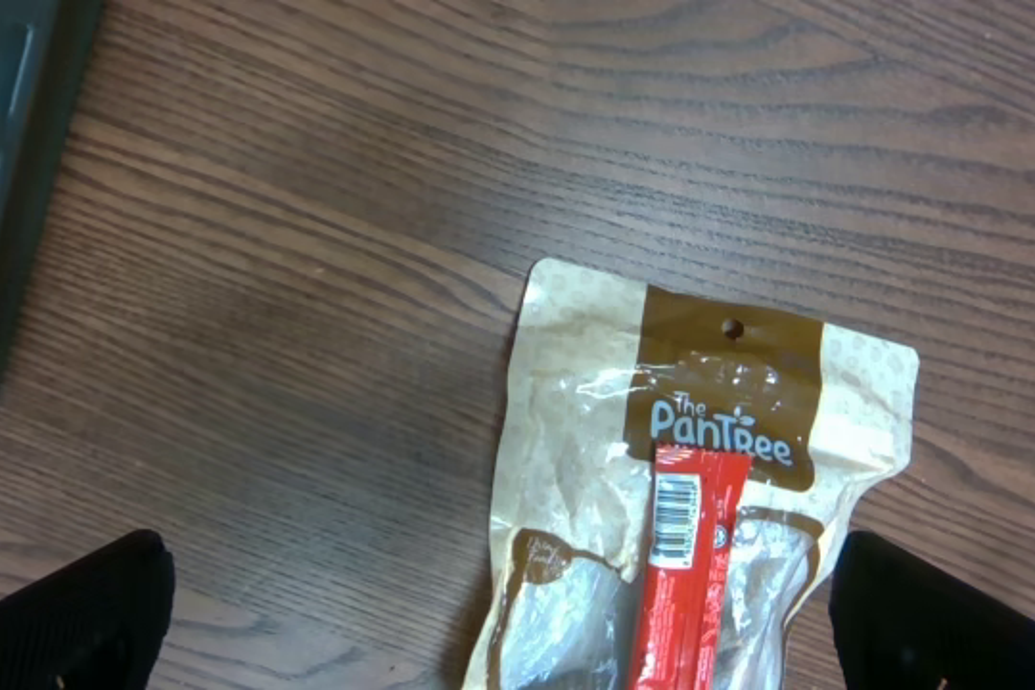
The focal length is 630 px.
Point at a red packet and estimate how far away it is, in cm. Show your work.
Position in the image: (696, 476)
Opposite edges: (648, 566), (724, 575)
Span in pixels = √((724 - 648)² + (575 - 566)²) = 77 px
Actual span ≈ 2.7 cm
Distance = focal length · actual span / span in pixels = 630 · 2.7 / 77 = 22.1 cm
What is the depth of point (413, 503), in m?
0.24
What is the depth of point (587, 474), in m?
0.22
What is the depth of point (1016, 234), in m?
0.23
